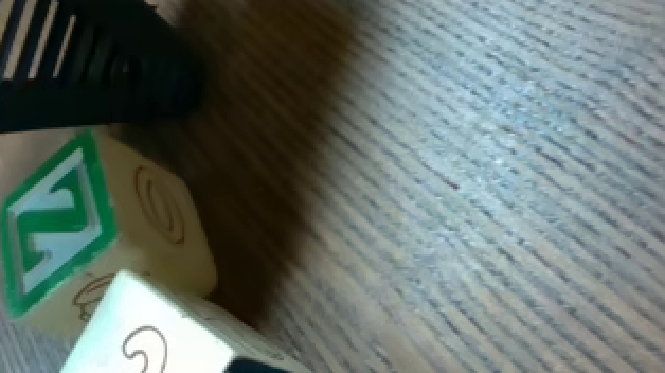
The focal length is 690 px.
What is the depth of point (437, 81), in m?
0.127
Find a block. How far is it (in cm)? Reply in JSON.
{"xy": [100, 219], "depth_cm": 12.3}
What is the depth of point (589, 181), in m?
0.104
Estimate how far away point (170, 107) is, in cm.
15.8
